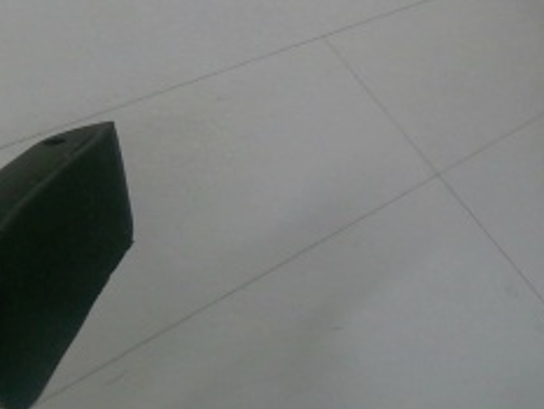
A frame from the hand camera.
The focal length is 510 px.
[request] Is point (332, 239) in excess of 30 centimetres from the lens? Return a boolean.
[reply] false
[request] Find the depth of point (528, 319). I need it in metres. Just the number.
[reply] 0.189
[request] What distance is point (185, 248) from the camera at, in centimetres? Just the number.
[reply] 19.0
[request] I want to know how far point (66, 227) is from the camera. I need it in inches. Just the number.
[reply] 3.0
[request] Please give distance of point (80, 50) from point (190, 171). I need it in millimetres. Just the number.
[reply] 77
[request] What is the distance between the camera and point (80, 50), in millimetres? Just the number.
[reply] 230
